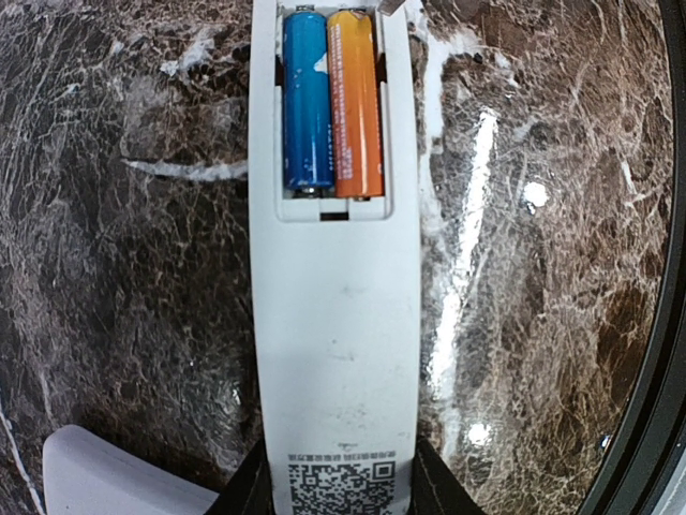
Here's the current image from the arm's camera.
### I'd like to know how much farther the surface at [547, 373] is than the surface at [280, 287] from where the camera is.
2.3cm

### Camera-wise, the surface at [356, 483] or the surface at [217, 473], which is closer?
the surface at [356, 483]

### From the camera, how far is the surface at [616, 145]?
9.2cm

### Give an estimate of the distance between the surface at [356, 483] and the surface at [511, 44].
13.0cm

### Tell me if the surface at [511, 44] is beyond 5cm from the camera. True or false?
true

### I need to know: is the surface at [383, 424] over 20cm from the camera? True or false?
false

